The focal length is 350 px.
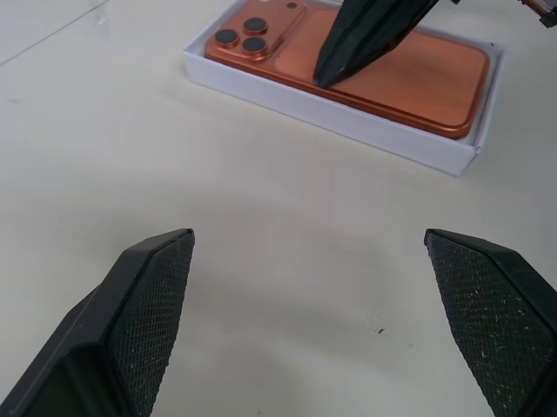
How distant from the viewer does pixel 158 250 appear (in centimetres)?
7.9

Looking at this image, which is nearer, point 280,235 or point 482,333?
point 482,333

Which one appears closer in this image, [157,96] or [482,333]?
[482,333]

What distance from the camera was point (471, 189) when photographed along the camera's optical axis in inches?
7.22

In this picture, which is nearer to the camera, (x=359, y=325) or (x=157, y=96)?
(x=359, y=325)

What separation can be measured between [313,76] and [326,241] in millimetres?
90

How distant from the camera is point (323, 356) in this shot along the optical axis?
0.438 feet

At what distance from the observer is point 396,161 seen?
7.55 inches

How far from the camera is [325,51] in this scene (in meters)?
0.172

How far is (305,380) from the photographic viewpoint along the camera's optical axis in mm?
129

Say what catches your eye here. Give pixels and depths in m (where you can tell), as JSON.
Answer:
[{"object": "white box", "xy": [348, 122], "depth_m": 0.190}, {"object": "orange phone", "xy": [365, 73]}]

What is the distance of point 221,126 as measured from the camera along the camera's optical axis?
8.03 inches

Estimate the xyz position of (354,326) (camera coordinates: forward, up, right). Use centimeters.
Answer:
(14.0, -4.8, 3.1)

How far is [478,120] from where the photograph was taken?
7.46 inches

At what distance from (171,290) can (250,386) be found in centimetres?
6.4

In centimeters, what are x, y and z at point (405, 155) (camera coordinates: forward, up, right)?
(19.1, 3.0, 7.0)

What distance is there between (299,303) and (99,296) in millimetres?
94

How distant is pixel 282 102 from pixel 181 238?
5.22 inches
